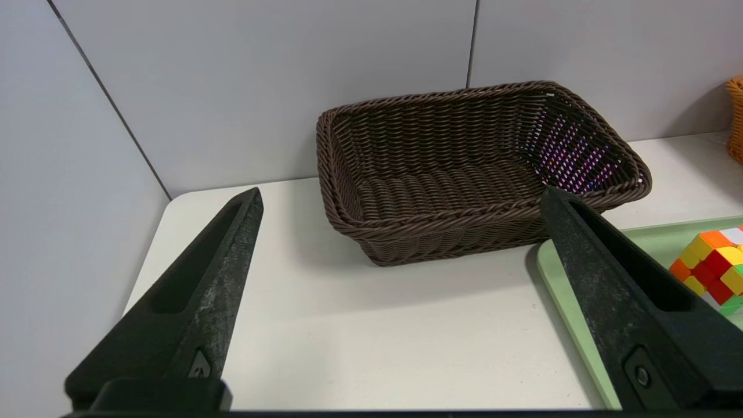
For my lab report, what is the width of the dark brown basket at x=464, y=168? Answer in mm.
191 millimeters

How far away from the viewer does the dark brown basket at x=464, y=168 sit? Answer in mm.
487 millimeters

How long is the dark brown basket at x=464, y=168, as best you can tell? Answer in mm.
296 millimeters

